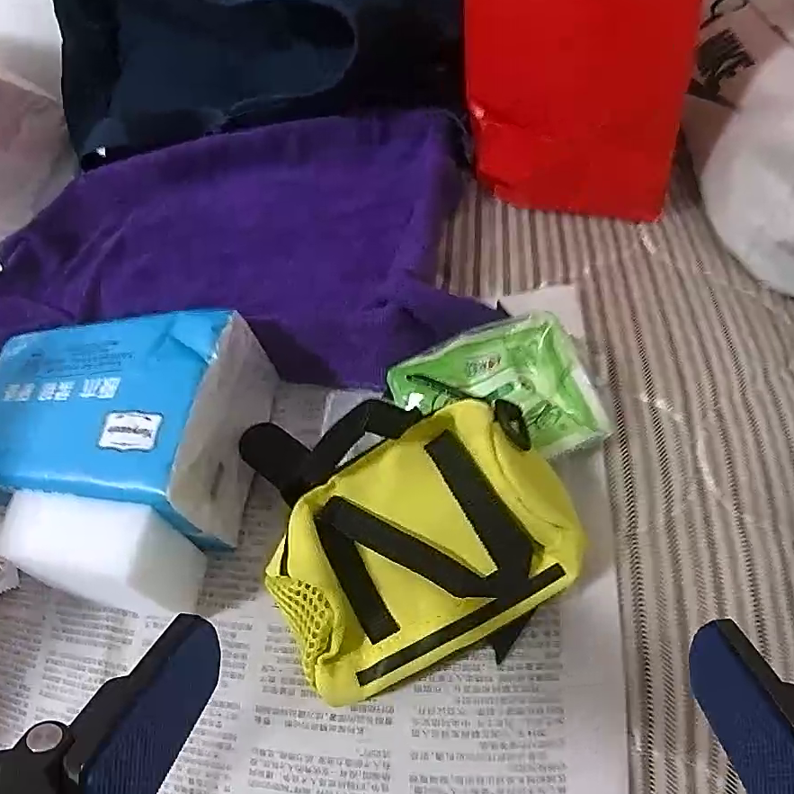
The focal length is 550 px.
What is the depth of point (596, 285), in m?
0.27
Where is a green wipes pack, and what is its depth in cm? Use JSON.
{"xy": [521, 359], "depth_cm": 20.7}
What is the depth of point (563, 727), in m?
0.17
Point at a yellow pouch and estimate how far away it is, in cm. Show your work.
Position in the image: (411, 549)
Opposite edges: (265, 582), (544, 459)
Span in pixels = √((544 − 265)² + (582 − 459)²) = 305 px
Actual span ≈ 10.4 cm
Depth = focal length × actual span ÷ span in pixels = 550 × 10.4 ÷ 305 = 18.8 cm
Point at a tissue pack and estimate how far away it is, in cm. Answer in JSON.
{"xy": [141, 407], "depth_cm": 17.9}
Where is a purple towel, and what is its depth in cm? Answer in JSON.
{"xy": [311, 225], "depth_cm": 30.5}
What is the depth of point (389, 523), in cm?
18.6
